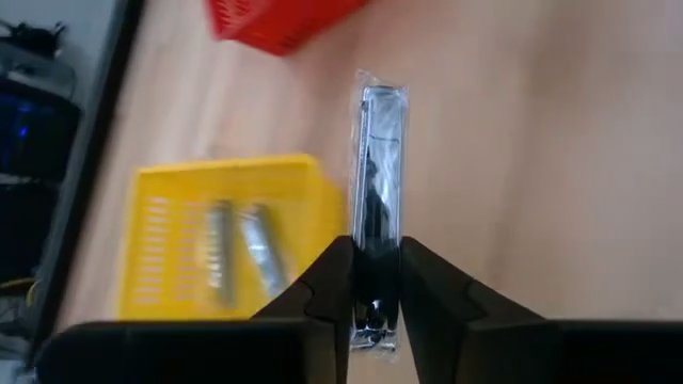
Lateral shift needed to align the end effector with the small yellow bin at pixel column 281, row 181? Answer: Best guess: 0.050 metres left.
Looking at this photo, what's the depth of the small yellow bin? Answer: Somewhere near 0.214 metres.
